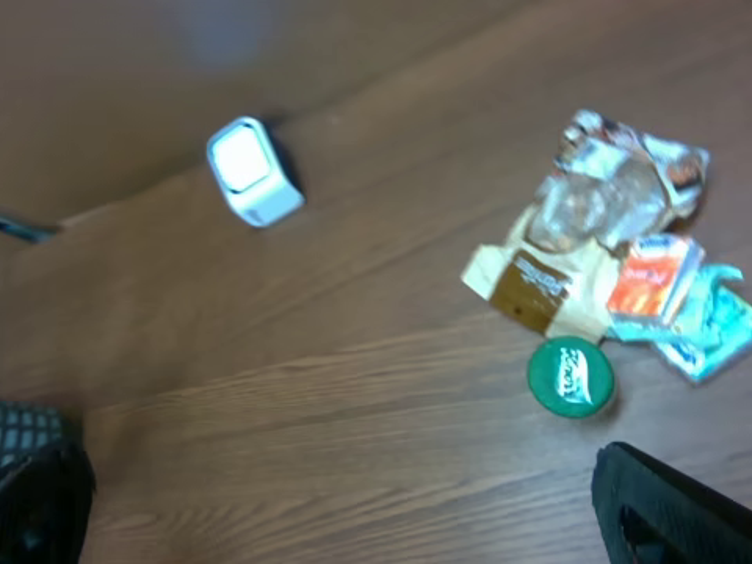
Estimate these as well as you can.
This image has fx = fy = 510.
how long the white barcode scanner is? Answer: That's around 145 mm.
